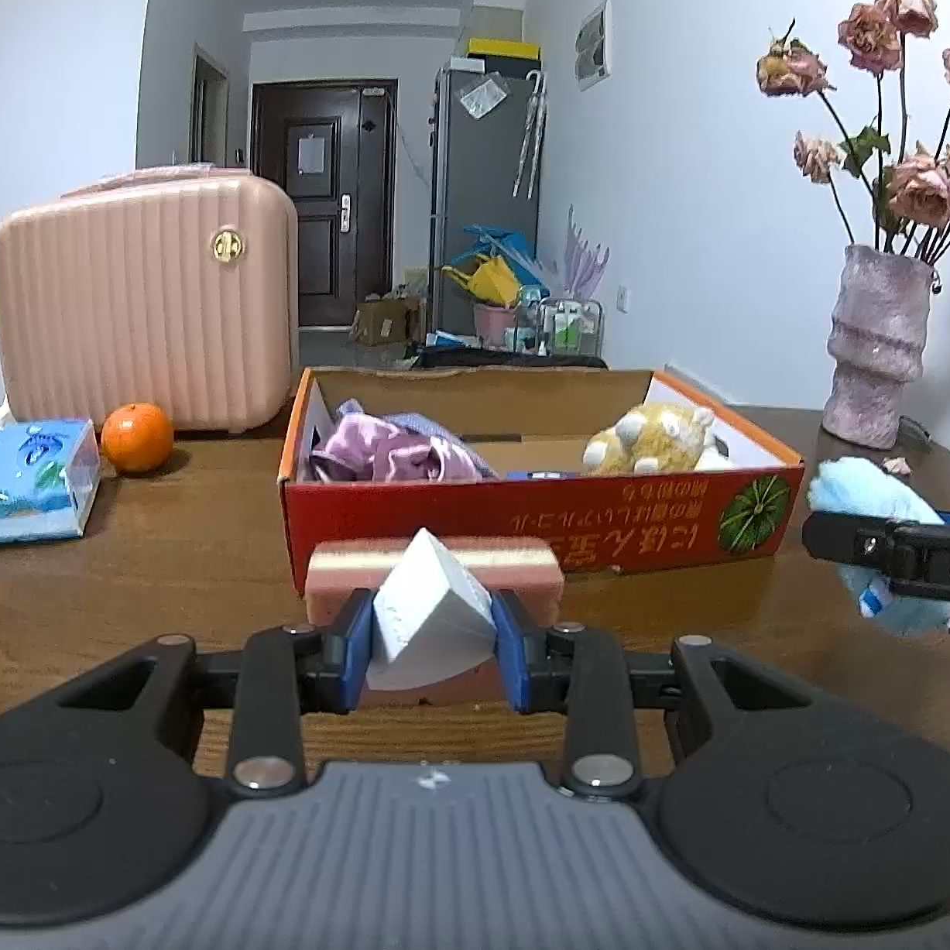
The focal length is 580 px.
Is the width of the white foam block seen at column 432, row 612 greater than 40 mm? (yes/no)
No.
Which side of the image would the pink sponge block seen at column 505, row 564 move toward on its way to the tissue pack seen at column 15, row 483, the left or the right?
left
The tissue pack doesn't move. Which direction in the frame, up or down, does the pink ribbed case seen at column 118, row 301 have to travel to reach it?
down
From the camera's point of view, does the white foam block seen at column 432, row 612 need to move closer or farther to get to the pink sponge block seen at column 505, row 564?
farther
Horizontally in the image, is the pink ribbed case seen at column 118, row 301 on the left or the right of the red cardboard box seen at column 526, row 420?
left
